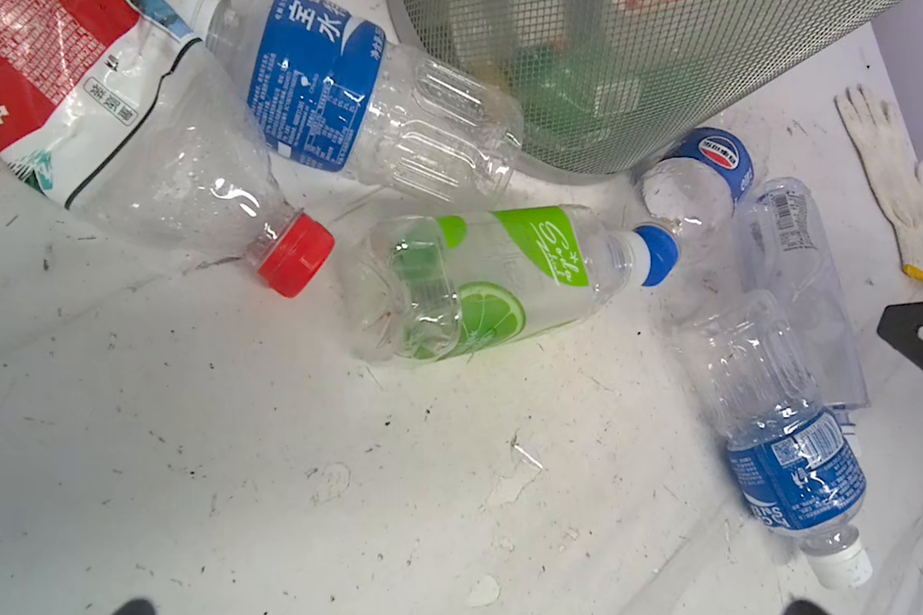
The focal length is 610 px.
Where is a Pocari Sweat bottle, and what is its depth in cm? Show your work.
Location: (794, 463)
Endpoints: (732, 473), (835, 421)
Size in the image = sqrt((835 - 732)**2 + (473 - 421)**2) = 115 px
Actual size ~ 6.3 cm
Distance = focal length * actual size / size in the image = 610 * 6.3 / 115 = 33.4 cm
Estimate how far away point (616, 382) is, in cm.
35.7
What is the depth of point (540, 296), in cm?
27.0
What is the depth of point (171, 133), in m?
0.228
